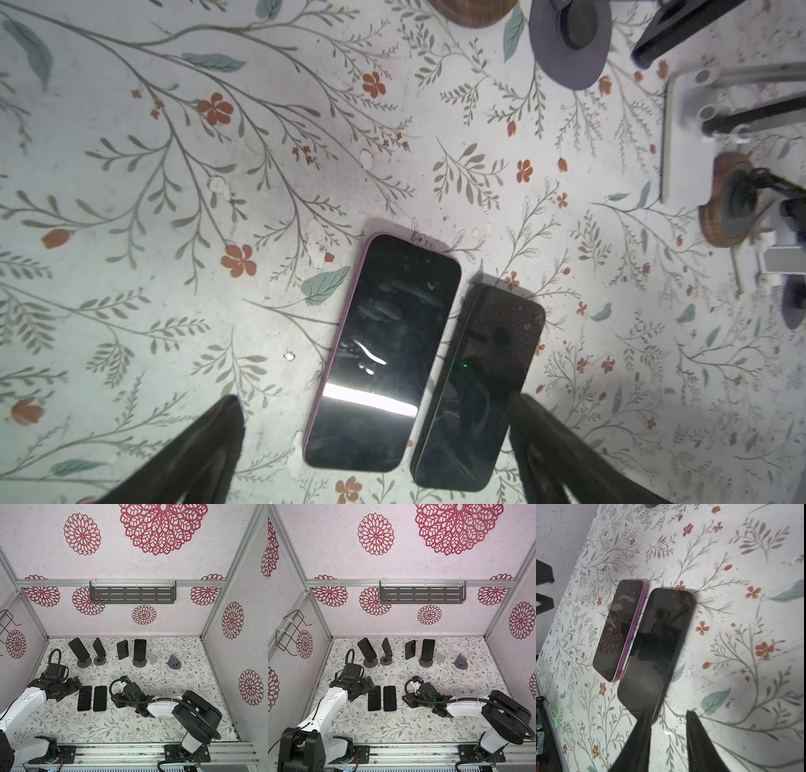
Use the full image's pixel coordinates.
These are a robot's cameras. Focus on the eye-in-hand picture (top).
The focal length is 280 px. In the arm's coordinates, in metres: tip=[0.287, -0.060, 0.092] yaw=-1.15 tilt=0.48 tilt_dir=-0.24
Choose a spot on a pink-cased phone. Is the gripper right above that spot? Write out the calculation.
Pink-cased phone: pixel (382, 348)
Where the gripper would land: (333, 322)
Offset right in the picture ≈ 0.030 m
Offset up in the picture ≈ -0.017 m
Picture right, in the arm's axes = (cos(yaw), sin(yaw)) = (cos(-1.15), sin(-1.15)) = (0.408, -0.913)
Picture up, in the arm's axes = (-sin(yaw), cos(yaw)) = (0.913, 0.408)
Move = offset right × picture right + offset up × picture up = 0.030 × (0.408, -0.913) + (-0.017) × (0.913, 0.408) = (-0.003, -0.034) m
Goal = tip + move = (0.287, -0.060) + (-0.003, -0.034) = (0.284, -0.094) m
Distance to move = √((-0.003)² + (-0.034)²) = 0.034 m
Lined up (within 0.02 m)? 0.034 ≥ 0.02, so no
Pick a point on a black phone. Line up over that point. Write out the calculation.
Black phone: pixel (477, 387)
Where the gripper would land: (333, 322)
Offset right in the picture ≈ 0.105 m
Offset up in the picture ≈ -0.057 m
Picture right, in the arm's axes = (cos(yaw), sin(yaw)) = (cos(-1.15), sin(-1.15)) = (0.408, -0.913)
Picture up, in the arm's axes = (-sin(yaw), cos(yaw)) = (0.913, 0.408)
Move = offset right × picture right + offset up × picture up = 0.105 × (0.408, -0.913) + (-0.057) × (0.913, 0.408) = (-0.009, -0.119) m
Goal = tip + move = (0.287, -0.060) + (-0.009, -0.119) = (0.278, -0.179) m
Distance to move = √((-0.009)² + (-0.119)²) = 0.119 m
Lined up to begin with (within 0.02 m)? 0.119 ≥ 0.02, so no
